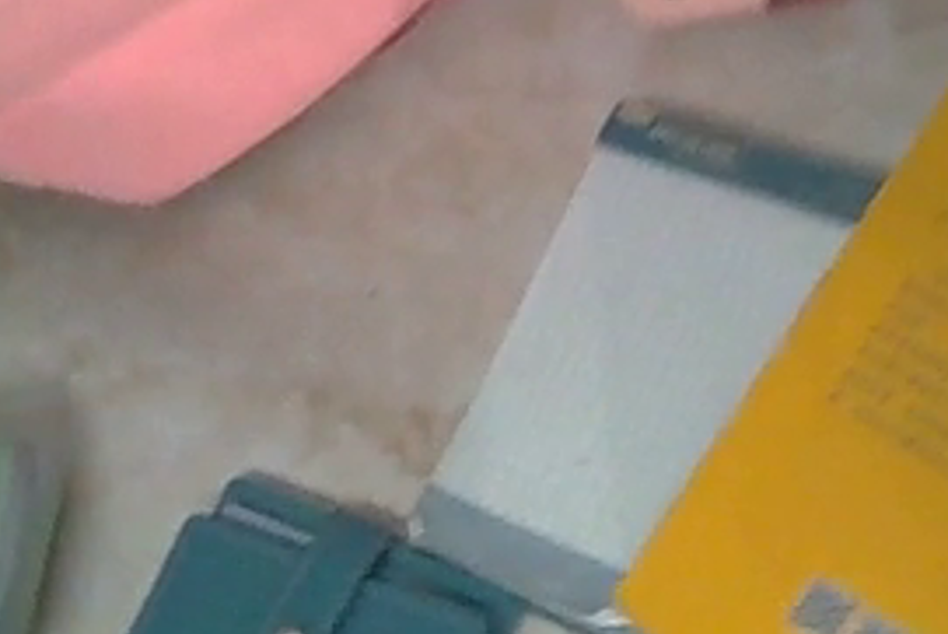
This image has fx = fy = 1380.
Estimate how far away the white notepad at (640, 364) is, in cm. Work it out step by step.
Actual size ≈ 15.0 cm
Edge pixels: (545, 612), (733, 126)
Size in pixels = √((733 − 545)² + (612 − 126)²) = 521 px
Depth = focal length × actual size / size in pixels = 1380 × 15.0 / 521 = 39.7 cm
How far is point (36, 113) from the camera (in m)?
0.431
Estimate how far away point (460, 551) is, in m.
0.386
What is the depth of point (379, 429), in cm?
42.2
